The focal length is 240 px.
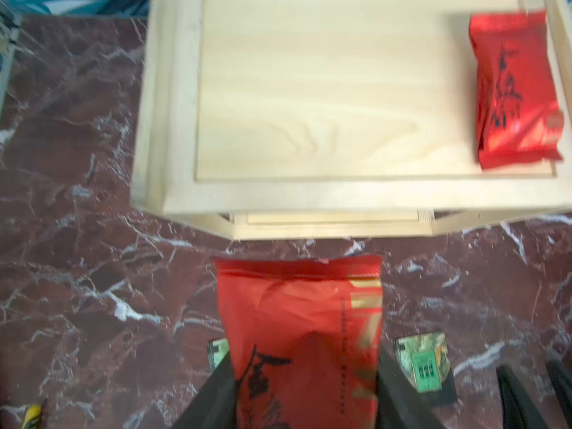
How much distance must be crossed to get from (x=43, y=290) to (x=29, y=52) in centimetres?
36.9

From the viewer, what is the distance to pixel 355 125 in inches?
6.73

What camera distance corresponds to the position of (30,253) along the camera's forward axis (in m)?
0.379

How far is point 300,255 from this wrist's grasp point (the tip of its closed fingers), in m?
0.272

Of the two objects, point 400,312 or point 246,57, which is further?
point 400,312

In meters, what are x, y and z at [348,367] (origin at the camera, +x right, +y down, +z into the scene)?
(0.019, 0.044, 0.072)

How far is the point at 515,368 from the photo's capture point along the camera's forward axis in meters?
0.327

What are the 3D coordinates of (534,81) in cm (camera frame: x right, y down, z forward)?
(16.2, -8.1, 14.3)

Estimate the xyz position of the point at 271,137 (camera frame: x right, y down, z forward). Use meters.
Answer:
(-0.009, -0.051, 0.171)

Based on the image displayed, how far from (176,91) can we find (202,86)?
0.058 ft

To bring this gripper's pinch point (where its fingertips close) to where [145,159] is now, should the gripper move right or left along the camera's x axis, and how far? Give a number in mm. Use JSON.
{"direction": "left", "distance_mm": 90}

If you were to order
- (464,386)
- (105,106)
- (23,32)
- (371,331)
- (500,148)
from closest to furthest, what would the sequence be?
1. (371,331)
2. (500,148)
3. (464,386)
4. (105,106)
5. (23,32)

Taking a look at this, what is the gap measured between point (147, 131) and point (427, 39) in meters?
0.213

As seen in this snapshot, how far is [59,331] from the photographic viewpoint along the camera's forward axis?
36.0cm

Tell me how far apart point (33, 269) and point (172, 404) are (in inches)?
10.62

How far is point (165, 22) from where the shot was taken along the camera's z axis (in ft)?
0.555

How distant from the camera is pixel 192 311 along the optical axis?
35.8cm

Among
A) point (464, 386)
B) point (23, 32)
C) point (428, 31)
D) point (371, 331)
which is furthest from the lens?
point (23, 32)

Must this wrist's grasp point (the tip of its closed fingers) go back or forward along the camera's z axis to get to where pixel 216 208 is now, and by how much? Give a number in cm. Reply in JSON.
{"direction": "forward", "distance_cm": 6.6}

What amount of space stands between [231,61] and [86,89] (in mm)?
383

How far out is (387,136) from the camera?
16.9 centimetres

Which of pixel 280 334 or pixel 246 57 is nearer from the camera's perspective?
pixel 280 334

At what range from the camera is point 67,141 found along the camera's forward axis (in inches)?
16.00

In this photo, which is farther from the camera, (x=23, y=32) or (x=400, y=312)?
(x=23, y=32)

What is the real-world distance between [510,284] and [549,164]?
28.4 cm

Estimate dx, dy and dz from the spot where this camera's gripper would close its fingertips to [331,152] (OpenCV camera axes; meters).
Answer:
(0.025, -0.092, 0.073)

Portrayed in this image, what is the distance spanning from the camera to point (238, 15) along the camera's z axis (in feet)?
0.606
